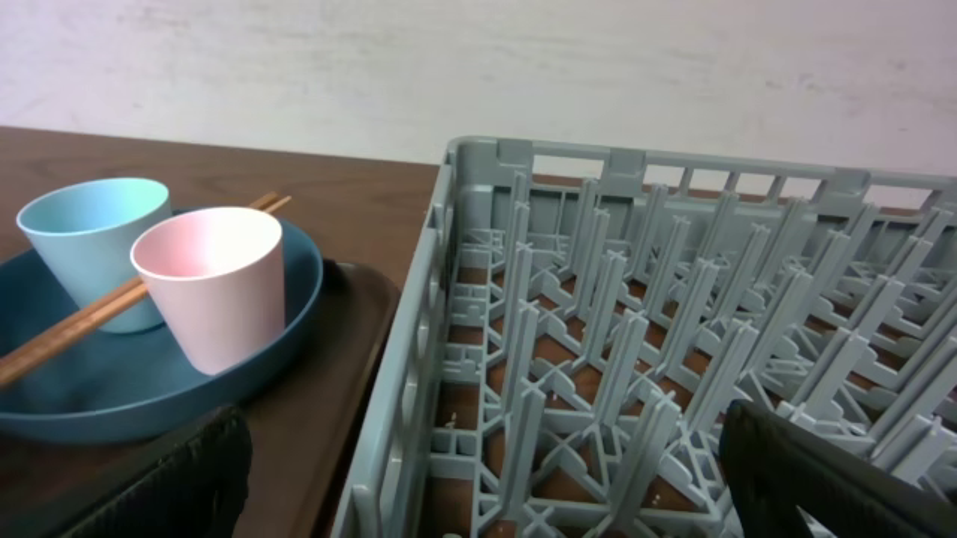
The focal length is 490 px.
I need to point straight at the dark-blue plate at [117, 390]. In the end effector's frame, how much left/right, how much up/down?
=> Left 209 mm, down 112 mm.
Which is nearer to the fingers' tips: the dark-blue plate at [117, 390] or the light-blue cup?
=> The dark-blue plate.
